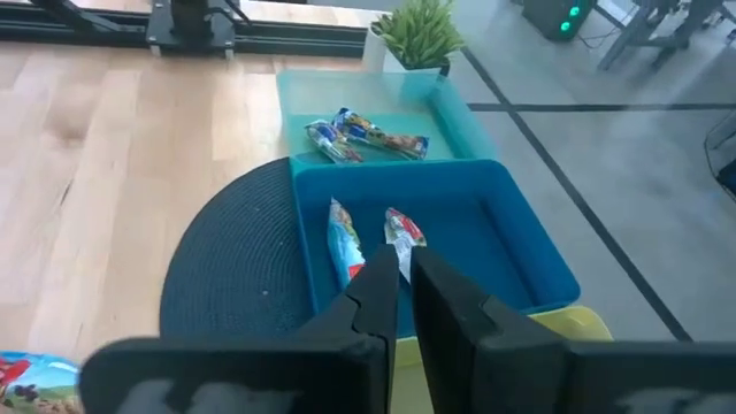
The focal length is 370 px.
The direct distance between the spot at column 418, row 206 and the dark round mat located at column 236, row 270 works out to 9.3 inches.
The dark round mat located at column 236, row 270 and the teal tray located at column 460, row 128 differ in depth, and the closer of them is the dark round mat.
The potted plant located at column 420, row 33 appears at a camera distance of 21.0 inches.
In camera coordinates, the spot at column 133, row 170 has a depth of 17.1 inches.
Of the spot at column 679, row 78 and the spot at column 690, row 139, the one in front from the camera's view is the spot at column 690, row 139.
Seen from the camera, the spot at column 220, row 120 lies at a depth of 20.5 inches.
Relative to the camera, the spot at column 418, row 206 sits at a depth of 19.0 inches.
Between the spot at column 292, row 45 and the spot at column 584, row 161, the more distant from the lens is the spot at column 584, row 161.
